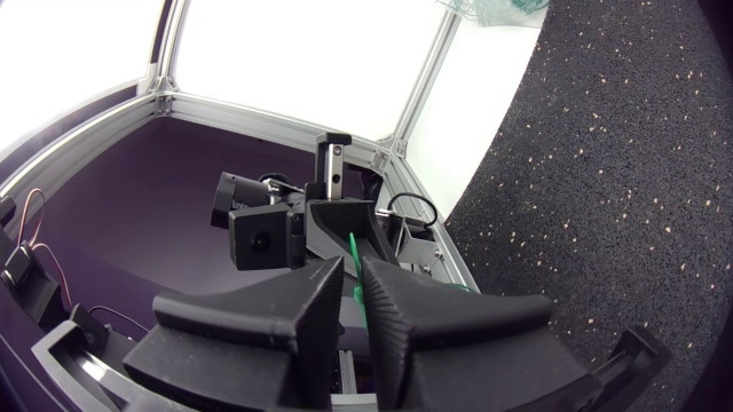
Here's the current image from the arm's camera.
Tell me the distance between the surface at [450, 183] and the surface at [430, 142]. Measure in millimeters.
161 mm.
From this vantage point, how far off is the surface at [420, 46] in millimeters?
641 mm.
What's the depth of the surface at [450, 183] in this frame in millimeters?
499 mm.
